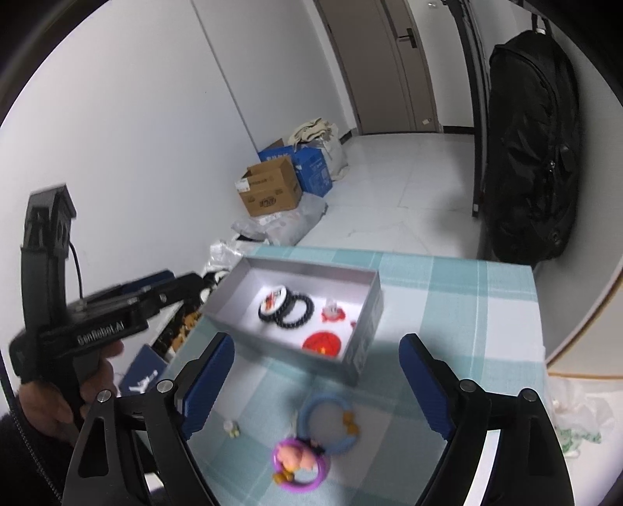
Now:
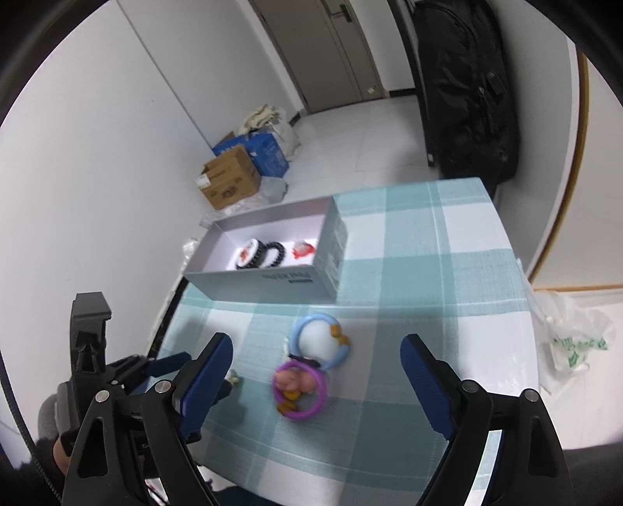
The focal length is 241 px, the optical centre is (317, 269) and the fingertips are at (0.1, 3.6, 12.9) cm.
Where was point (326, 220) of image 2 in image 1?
[366, 302]
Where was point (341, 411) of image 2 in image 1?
[335, 493]
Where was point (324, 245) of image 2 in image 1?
[359, 331]
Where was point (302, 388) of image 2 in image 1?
[301, 466]
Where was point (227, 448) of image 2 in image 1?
[216, 490]
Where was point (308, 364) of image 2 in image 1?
[312, 448]
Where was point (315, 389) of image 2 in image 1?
[314, 470]
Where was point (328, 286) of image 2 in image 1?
[352, 374]
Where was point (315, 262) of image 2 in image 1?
[345, 355]
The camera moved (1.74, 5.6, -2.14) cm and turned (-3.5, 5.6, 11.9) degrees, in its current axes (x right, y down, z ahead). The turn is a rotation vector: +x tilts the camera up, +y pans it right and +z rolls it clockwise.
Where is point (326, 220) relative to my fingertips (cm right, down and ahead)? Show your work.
Match in image 1: (366, 302)
Lens distortion: small
Without the rotation = (366, 302) rotated by (3.5, -5.6, -11.9) degrees = (346, 279)
Shift in y = 279 - 220 = 59 px
Pixels from centre = 279 - 269 = 10 px
Depth = (focal length × move down - pixels from centre × move ahead) / shift = (241 × 5.6 - 10 × (-2.14)) / 59 = (1349.6 - (-21.4)) / 59 = 1371 / 59 = 23.2 cm
Right of the camera = (x - centre x) × depth / focal length = (326 - 317) × 23.2 / 241 = 0.9 cm
Down from the camera = (y - centre y) × depth / focal length = (220 - 269) × 23.2 / 241 = -4.7 cm
From the fingertips = (right, down, depth) - fingertips = (0.9, -4.7, 23.2) - (0.1, 3.6, 12.9) = (0.8, -8.3, 10.3) cm
Between the fingers? no
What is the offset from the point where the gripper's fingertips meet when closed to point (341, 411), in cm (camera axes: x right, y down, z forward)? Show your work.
Match in image 1: (335, 493)
Lens distortion: too large to triangulate
Estimated depth ≈ 16.8 cm
Right of the camera ≈ 1.9 cm
Down from the camera ≈ 11.3 cm
From the fingertips = (right, down, depth) - fingertips = (1.9, 11.3, 16.8) - (0.1, 3.6, 12.9) = (1.8, 7.7, 3.9) cm
Between the fingers? no
